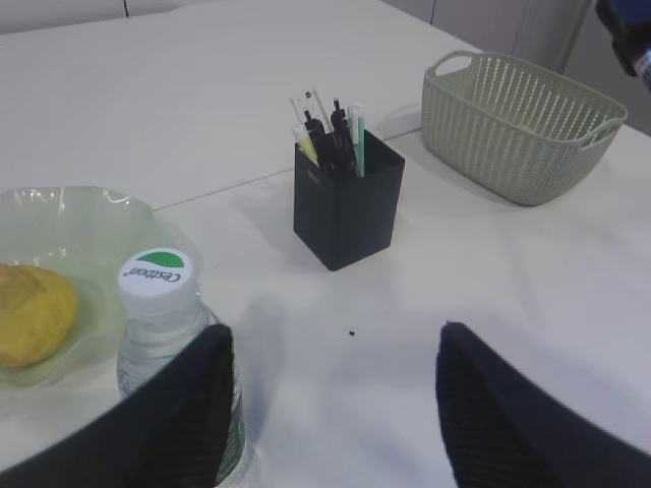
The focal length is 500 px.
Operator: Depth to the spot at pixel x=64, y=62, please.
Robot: 786 mm.
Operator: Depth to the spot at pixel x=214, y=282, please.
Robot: 454 mm.
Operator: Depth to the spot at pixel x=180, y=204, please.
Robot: 537 mm.
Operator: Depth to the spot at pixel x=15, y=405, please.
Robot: 355 mm.
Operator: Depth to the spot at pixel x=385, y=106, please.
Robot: 734 mm.
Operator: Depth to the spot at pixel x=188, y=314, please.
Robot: 224 mm.
